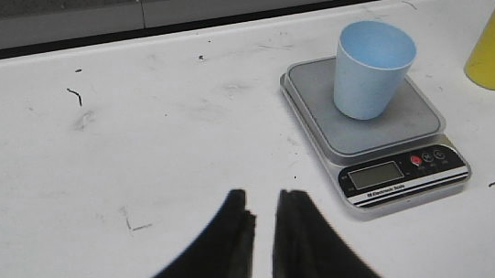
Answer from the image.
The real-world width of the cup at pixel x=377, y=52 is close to 66 mm.
